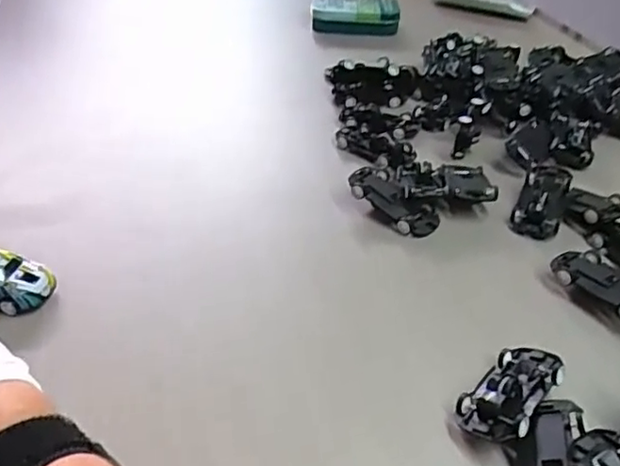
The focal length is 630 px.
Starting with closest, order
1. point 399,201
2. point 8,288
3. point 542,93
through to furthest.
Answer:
point 8,288, point 399,201, point 542,93

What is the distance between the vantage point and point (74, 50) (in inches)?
40.63

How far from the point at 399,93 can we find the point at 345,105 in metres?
0.052

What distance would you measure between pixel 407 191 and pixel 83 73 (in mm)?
851

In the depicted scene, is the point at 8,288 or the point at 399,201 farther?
the point at 399,201

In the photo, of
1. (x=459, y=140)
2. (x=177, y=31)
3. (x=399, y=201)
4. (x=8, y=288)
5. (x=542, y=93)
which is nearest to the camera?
(x=8, y=288)

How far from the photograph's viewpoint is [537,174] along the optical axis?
16.92 inches

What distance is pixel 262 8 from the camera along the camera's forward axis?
1.091m

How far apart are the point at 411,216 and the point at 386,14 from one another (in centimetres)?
34.4

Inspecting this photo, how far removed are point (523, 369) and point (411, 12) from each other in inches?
22.45

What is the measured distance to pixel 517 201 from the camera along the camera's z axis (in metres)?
0.417

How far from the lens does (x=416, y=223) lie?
1.304ft

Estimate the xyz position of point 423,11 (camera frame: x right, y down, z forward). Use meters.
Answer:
(0.139, -0.271, 0.772)

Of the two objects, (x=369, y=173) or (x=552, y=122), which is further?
(x=552, y=122)

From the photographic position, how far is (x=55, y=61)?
106.0 centimetres

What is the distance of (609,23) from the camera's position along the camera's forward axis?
34.69 inches

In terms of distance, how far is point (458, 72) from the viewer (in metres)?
0.540

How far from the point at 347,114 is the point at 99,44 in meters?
0.667

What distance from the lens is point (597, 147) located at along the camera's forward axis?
49.5 centimetres

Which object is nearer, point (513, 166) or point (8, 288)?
point (8, 288)

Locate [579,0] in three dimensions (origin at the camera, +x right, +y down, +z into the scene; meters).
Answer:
(0.367, -0.317, 0.859)

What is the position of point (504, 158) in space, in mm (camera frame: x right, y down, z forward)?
(146, -56, 474)
